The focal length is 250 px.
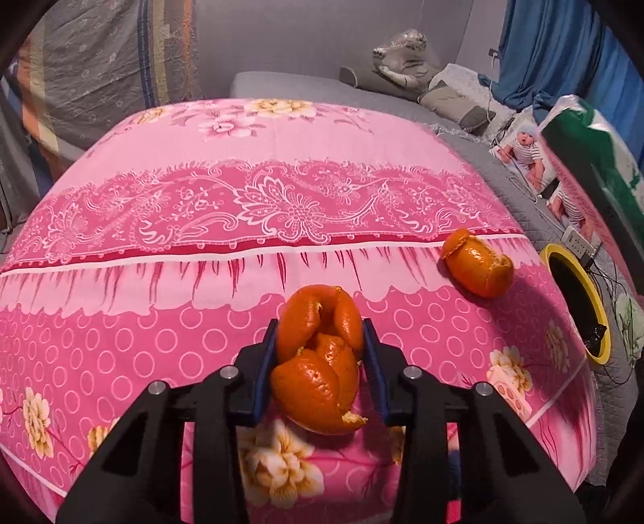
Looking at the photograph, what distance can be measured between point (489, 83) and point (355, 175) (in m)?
1.924

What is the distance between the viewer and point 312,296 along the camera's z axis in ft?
0.363

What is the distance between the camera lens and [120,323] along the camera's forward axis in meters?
0.115

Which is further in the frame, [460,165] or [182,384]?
[460,165]

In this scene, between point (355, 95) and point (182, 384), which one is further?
point (355, 95)

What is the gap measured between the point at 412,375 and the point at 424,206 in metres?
0.215

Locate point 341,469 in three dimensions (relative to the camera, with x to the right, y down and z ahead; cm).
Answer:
(0.9, 10.1, 9.0)

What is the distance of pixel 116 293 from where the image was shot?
0.127 metres

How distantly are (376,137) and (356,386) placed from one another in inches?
14.26

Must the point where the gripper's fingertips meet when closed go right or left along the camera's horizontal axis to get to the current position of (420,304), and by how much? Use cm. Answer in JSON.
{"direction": "right", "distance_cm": 6.9}

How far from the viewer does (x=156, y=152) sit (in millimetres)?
243

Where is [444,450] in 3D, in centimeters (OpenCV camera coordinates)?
(3.1, 4.7, 4.3)

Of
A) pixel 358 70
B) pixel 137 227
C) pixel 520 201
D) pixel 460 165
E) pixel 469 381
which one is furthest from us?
pixel 358 70

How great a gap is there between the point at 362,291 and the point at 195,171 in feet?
0.676

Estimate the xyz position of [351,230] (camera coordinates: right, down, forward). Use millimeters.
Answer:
(24, -26, 204)

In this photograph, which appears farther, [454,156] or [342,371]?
[454,156]

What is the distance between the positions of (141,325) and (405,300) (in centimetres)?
17.6

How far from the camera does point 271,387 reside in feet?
0.289

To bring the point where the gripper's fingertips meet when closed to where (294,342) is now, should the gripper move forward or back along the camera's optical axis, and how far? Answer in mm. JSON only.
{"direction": "back", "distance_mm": 34}

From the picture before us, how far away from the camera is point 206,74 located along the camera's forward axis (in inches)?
47.87

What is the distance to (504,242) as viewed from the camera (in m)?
0.231

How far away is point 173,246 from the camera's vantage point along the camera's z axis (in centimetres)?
16.2

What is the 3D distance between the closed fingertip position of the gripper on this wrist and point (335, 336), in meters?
0.030

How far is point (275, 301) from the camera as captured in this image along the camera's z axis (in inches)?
5.89

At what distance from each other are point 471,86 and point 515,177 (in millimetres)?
969

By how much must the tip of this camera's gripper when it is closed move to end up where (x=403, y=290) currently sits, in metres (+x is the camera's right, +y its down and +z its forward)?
(0.058, -0.015, 0.041)

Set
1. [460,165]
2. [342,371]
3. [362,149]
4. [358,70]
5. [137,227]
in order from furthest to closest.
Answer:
[358,70]
[460,165]
[362,149]
[137,227]
[342,371]
